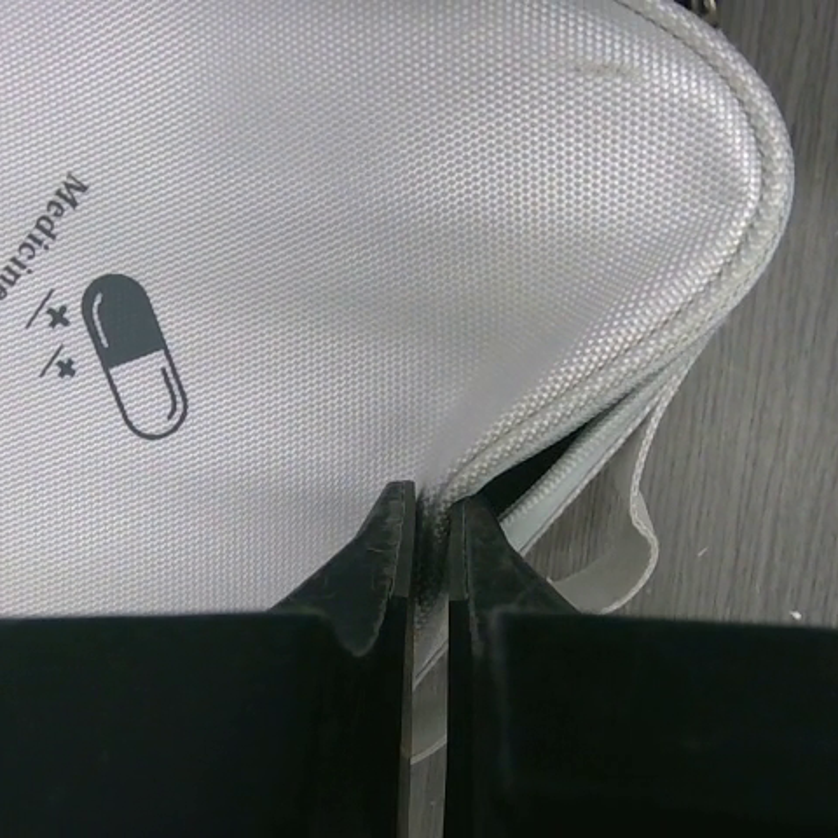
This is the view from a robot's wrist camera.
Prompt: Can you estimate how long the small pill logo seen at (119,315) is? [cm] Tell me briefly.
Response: Roughly 4.1 cm.

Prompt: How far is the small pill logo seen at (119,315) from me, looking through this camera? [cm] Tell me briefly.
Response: Estimated at 16.3 cm.

